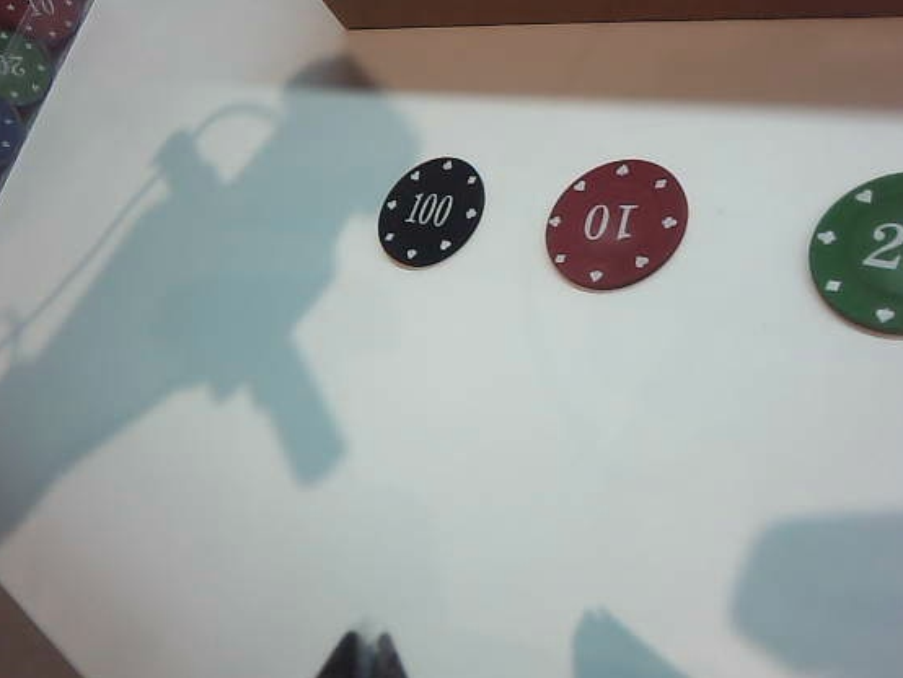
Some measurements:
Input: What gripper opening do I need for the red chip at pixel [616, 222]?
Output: 0.038 m.
